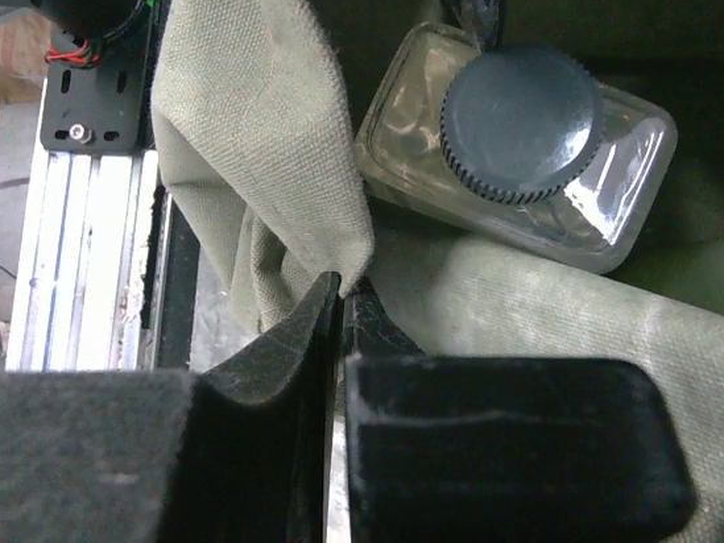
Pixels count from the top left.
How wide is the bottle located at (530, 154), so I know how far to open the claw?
The bottle located at (530, 154): about 4.7 centimetres.
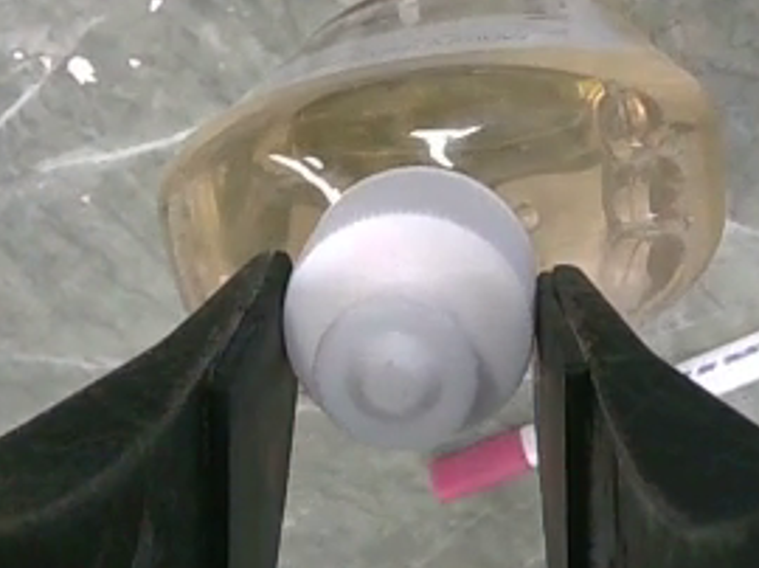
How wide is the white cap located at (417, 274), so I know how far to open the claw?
The white cap located at (417, 274): about 3.0 centimetres.
